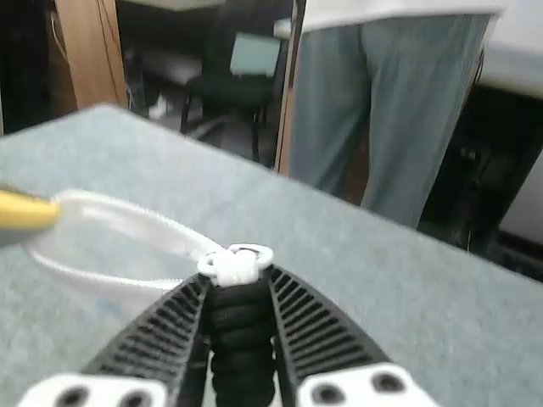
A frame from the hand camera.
camera to the surface at x=512, y=279 longer than camera to the surface at x=293, y=384?
Options: No | Yes
Yes

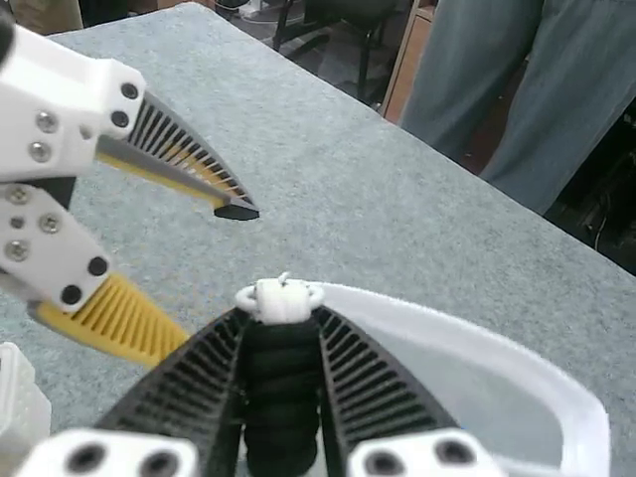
camera to the surface at x=238, y=236 longer than camera to the surface at x=291, y=91?
Options: Yes | No
No

